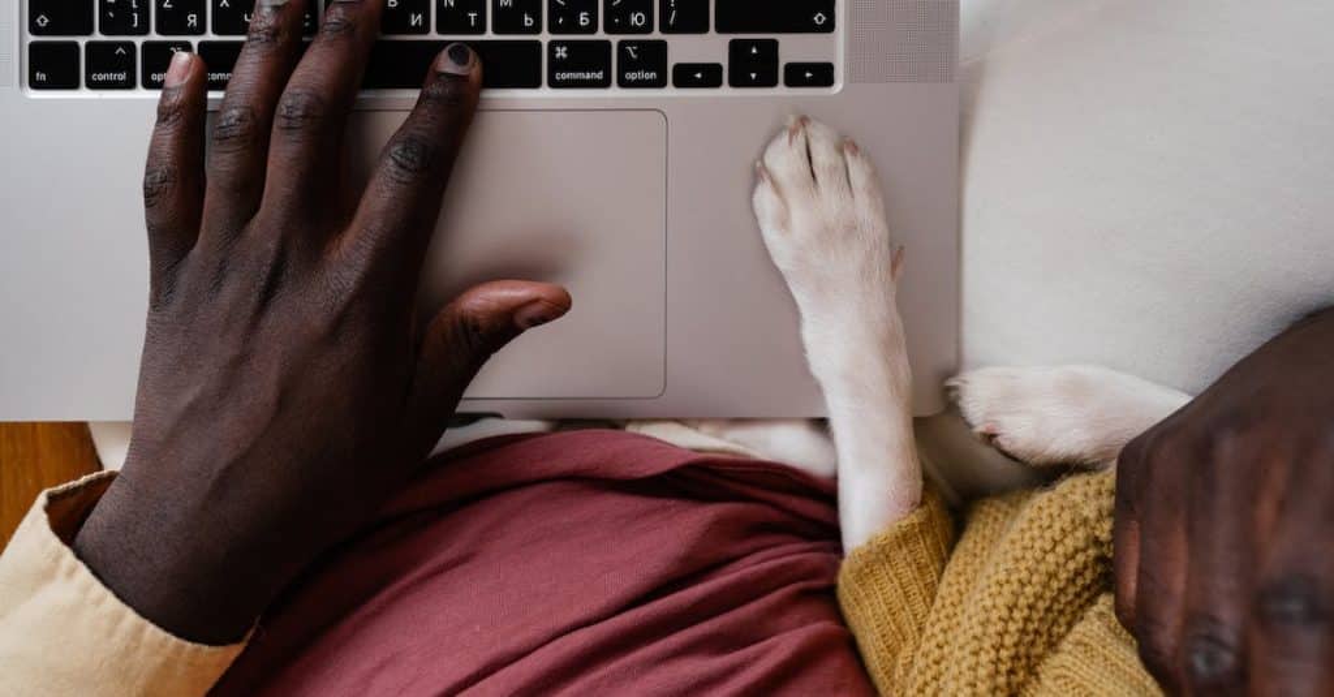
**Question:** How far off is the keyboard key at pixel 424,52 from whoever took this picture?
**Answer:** About 57.6 centimetres from the camera.

